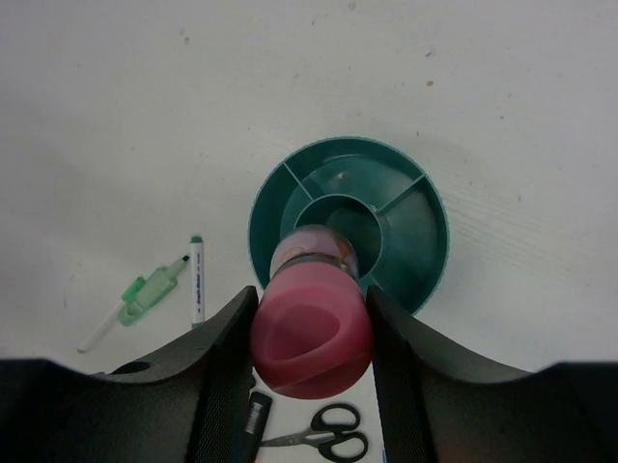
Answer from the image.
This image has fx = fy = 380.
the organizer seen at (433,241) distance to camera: 0.263m
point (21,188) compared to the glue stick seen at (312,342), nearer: The glue stick seen at (312,342)
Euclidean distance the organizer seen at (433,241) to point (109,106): 0.390m
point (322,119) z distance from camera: 0.374m
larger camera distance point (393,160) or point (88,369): Point (88,369)
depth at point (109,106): 0.430m
